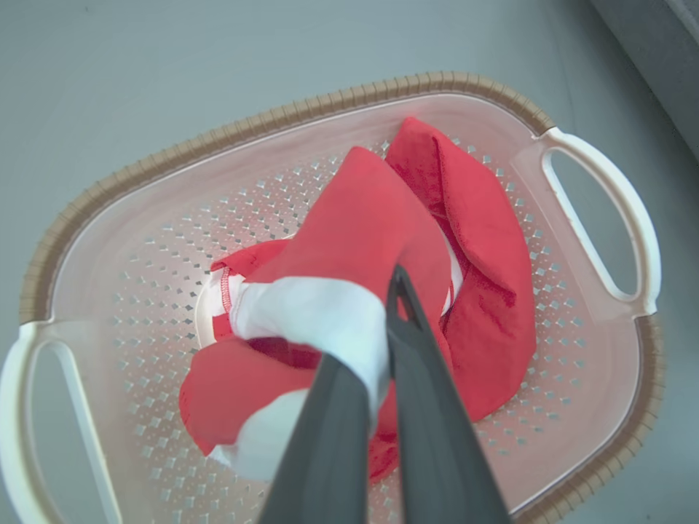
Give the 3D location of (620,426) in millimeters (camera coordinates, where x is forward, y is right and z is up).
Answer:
(165, 137, -84)

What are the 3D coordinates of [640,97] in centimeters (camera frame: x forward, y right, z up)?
(35.9, 33.3, 19.0)

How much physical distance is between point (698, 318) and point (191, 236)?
1.537ft

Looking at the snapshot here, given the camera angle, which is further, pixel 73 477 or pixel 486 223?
pixel 73 477

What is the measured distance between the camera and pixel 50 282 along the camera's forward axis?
181mm

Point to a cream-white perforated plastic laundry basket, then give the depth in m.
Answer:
(254,124), 0.196 m

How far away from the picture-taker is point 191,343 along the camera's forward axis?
27.5cm

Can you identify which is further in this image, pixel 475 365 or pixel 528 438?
pixel 475 365

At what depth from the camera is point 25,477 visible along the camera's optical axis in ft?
0.47

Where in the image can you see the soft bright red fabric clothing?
[362, 217]

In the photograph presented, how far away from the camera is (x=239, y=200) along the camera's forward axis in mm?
249

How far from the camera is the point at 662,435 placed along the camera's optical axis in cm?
29.6

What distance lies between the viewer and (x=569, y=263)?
0.21 m

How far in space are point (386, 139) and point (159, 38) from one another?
1.034 ft

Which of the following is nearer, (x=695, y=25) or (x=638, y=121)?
(x=695, y=25)

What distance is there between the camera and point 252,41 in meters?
0.39

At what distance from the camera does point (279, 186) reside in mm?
253

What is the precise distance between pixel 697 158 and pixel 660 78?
9.0cm

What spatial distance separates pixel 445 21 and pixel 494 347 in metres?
0.37
